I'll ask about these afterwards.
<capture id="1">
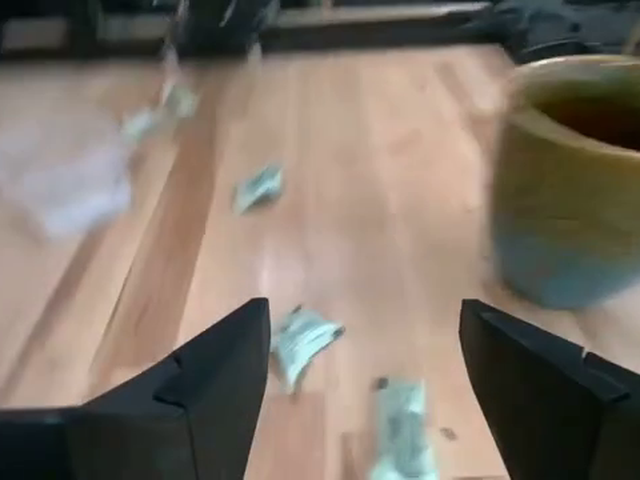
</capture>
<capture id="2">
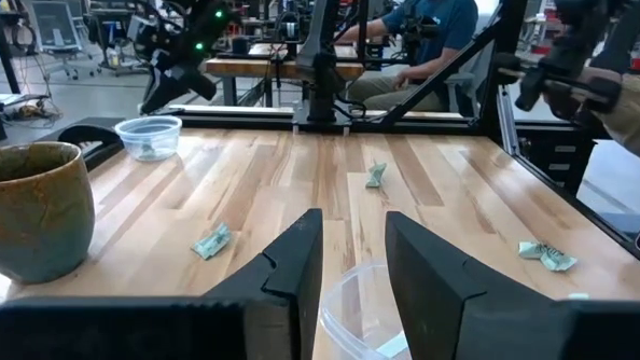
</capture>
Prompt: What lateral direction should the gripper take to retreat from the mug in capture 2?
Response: right

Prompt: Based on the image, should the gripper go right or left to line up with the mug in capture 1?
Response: right

